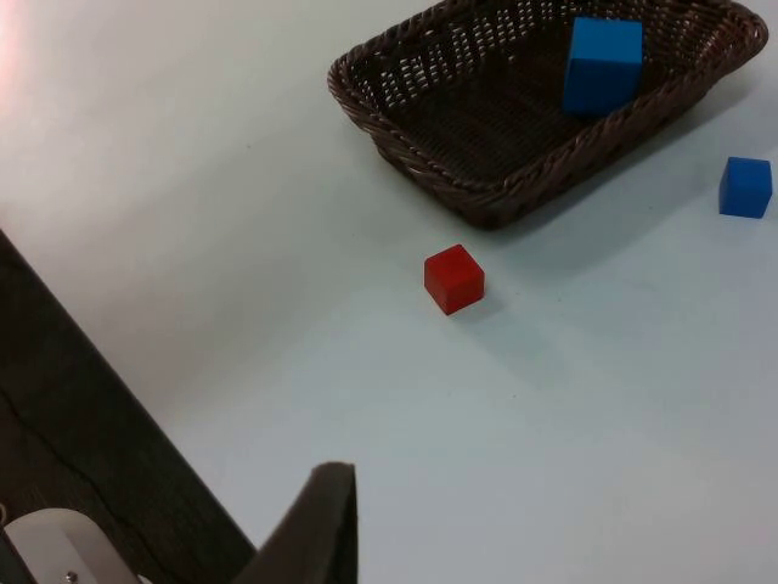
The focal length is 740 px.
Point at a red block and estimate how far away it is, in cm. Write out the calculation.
Pixel: (454, 278)
Edge pixels: (440, 251), (467, 306)
Span in pixels = √((467 - 440)² + (306 - 251)²) = 61 px
Real span ≈ 4.0 cm
Distance = focal length · real span / span in pixels = 740 · 4.0 / 61 = 48.5 cm
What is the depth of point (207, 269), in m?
0.526
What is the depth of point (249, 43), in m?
0.699
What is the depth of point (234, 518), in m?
0.410
